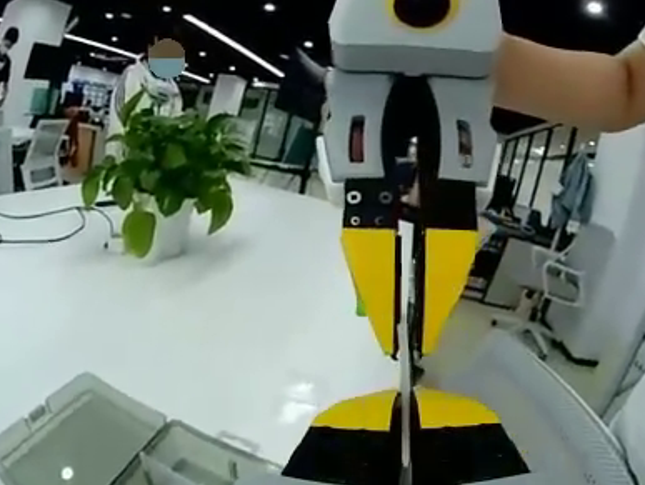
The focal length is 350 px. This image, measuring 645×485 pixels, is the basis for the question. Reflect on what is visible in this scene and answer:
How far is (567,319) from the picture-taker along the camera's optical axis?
201.1 cm

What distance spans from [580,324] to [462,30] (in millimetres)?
2462

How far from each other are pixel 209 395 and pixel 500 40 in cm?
39.9

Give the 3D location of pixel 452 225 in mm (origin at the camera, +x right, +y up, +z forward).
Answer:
(47, 6, 121)

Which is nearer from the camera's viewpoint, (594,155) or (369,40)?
(369,40)

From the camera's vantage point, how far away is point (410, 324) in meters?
0.123

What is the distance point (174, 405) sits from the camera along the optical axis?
317mm

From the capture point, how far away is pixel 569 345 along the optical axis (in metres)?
1.890

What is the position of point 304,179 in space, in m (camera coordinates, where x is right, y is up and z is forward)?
(-0.116, 0.376, 2.085)

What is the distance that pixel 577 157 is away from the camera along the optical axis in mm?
2375

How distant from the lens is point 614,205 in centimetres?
183.5

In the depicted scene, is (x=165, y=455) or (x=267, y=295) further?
(x=267, y=295)

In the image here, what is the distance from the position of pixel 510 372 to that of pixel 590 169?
2.940 metres

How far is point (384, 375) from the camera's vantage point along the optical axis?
44.7cm

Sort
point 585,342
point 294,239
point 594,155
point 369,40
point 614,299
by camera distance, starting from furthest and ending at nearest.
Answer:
point 594,155 > point 585,342 > point 614,299 > point 294,239 > point 369,40

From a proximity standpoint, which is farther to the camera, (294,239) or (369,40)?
(294,239)

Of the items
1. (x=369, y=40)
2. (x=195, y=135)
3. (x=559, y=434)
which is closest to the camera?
(x=369, y=40)

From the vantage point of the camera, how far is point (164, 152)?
0.587 m

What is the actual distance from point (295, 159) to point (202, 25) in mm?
3918

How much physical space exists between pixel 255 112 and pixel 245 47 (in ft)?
3.663

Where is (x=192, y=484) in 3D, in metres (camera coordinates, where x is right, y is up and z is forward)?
(-0.122, -0.197, 0.228)

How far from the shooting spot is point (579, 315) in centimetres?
188.4

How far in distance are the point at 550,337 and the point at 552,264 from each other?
62.6 centimetres
